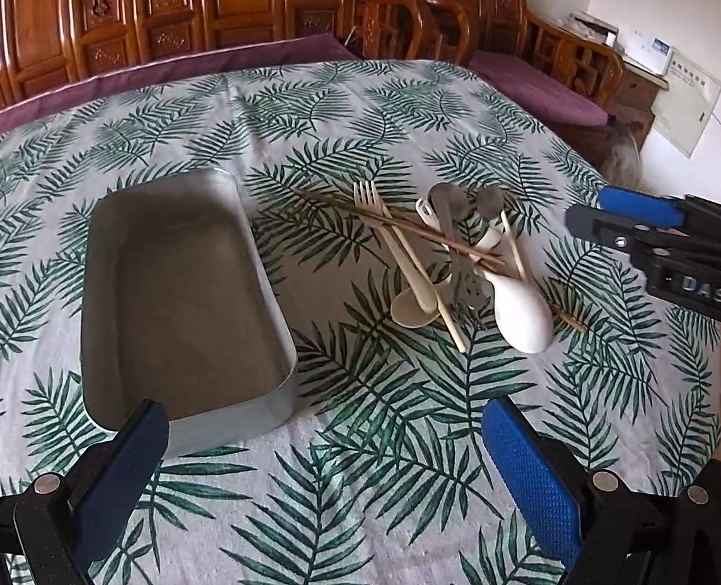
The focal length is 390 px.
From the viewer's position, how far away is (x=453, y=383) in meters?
0.259

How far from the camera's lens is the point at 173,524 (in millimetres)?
175

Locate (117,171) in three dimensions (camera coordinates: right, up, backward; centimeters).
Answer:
(-27.8, 14.2, -37.0)

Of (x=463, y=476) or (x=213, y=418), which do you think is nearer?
(x=213, y=418)

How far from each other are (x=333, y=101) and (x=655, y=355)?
52.2cm

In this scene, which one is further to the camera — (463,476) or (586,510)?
(463,476)

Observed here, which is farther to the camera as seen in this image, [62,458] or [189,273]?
[189,273]

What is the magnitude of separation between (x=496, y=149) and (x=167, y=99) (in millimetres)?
496

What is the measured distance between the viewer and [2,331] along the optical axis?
22.4cm

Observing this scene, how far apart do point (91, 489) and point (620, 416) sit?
1.101 feet

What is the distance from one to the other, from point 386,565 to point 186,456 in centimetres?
13.5

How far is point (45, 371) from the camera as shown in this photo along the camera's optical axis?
214 millimetres

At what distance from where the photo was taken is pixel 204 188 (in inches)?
11.82

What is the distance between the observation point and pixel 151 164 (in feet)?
1.252

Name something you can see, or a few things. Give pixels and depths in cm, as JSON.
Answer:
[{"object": "palm-leaf cloth", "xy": [326, 544], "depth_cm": 18.3}]

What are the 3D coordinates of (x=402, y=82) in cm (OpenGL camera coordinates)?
(7.9, 36.4, -60.3)

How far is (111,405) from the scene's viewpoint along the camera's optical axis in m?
0.192

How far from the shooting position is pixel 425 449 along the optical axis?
22.7cm
